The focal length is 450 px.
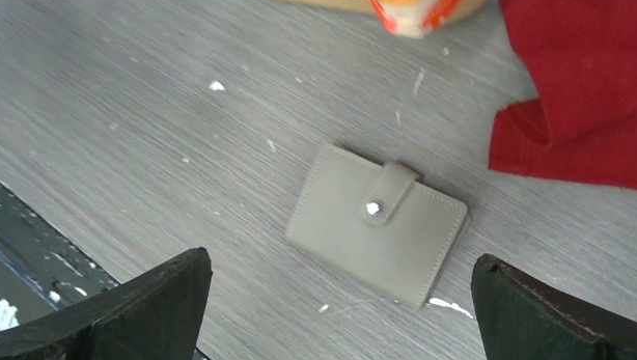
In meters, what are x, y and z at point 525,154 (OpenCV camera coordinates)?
(0.123, -0.015, 0.260)

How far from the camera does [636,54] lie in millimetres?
229

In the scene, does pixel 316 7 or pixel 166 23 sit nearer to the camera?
pixel 316 7

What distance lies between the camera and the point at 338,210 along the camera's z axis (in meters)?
0.30

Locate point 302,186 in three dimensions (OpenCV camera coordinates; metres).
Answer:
(-0.011, 0.005, 0.326)

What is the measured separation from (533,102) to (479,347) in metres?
0.16

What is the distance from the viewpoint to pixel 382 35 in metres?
0.30

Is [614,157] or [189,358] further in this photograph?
[614,157]

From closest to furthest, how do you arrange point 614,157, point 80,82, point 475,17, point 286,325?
point 614,157 < point 475,17 < point 286,325 < point 80,82

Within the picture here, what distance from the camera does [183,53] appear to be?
36.1cm

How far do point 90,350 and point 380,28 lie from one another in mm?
268

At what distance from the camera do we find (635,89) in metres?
0.23

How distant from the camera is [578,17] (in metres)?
0.25

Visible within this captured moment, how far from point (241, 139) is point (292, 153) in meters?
0.04

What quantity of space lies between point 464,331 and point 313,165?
0.489 feet

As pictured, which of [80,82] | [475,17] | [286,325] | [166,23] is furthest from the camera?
[80,82]

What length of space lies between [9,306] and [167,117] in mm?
258

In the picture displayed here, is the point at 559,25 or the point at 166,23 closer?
the point at 559,25

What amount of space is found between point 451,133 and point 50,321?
0.802ft

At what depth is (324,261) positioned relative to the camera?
0.996 feet

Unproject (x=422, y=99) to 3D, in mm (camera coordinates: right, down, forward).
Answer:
(68, -52, 291)

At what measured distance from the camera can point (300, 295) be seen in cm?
32.8

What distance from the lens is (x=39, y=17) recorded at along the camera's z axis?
419 mm
